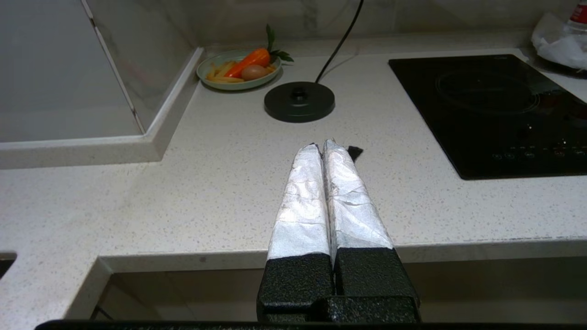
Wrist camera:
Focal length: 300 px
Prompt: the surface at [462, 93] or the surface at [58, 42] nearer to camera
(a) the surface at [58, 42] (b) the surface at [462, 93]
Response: (a)

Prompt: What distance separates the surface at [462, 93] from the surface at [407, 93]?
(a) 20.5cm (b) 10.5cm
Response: (b)

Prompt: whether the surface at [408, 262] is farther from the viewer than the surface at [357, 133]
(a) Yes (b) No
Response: (b)

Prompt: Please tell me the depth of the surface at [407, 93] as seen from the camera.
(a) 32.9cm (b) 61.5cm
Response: (b)

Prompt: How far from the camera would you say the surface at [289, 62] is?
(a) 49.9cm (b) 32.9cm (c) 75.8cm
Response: (c)

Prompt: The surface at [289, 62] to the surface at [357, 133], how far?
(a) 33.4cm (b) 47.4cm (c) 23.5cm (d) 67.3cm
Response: (a)

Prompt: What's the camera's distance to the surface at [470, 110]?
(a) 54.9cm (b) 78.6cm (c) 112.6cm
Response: (a)

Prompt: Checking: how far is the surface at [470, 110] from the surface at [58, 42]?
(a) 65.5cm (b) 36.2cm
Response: (a)

